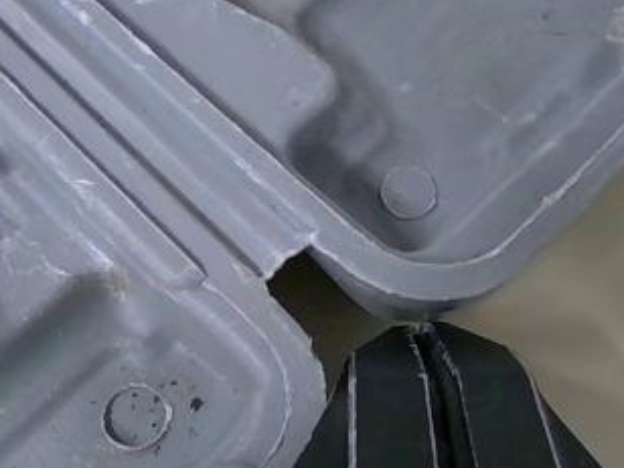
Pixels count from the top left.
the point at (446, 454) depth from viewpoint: 0.068 m.
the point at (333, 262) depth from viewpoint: 0.093 m.
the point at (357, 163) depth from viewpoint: 0.112 m.
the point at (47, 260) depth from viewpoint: 0.103 m.
